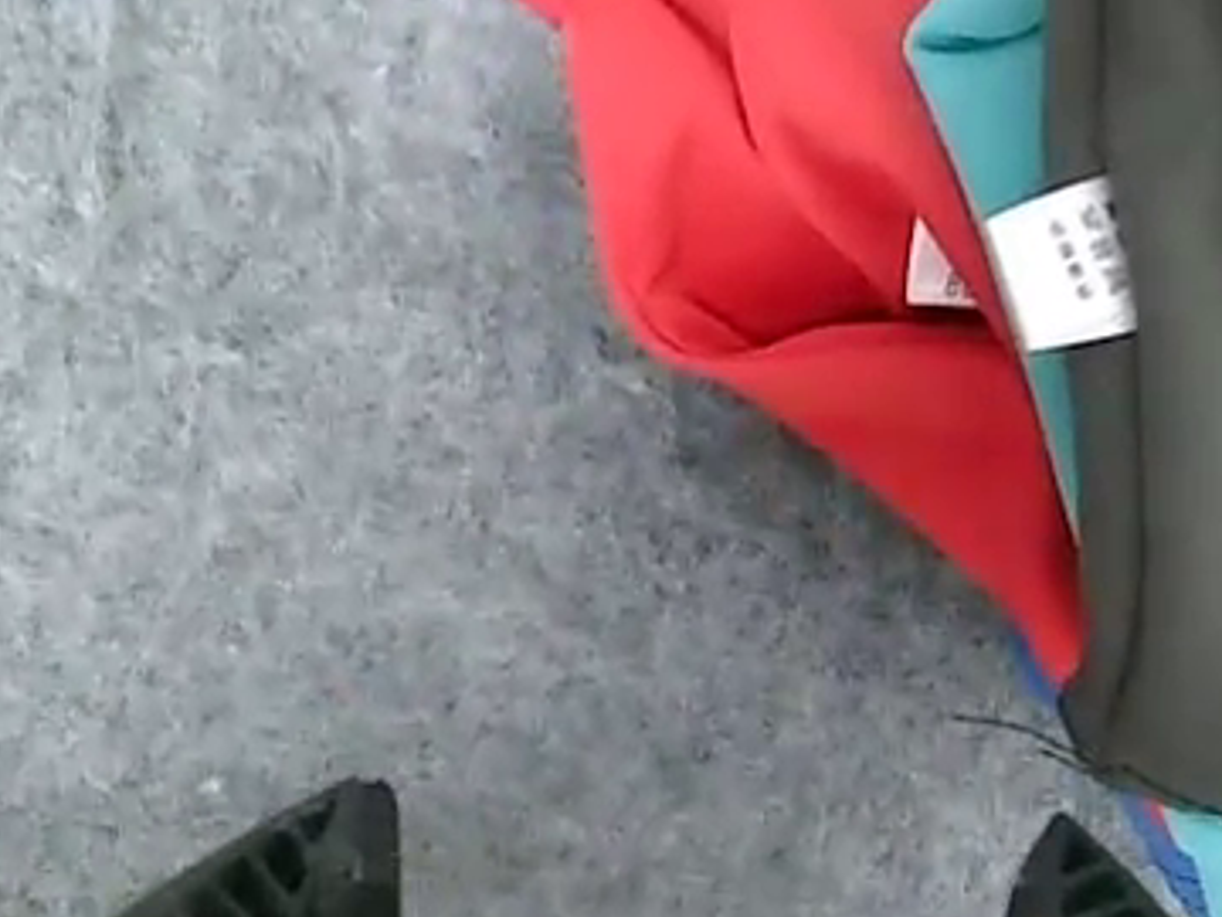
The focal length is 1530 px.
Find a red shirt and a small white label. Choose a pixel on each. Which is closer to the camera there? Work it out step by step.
Red shirt: at (768, 164), depth ≈ 18.8 cm
Small white label: at (1053, 242), depth ≈ 15.0 cm
Depths: 15.0 < 18.8
Answer: small white label
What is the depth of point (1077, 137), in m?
0.153
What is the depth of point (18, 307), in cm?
21.5
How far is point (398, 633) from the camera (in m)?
0.228
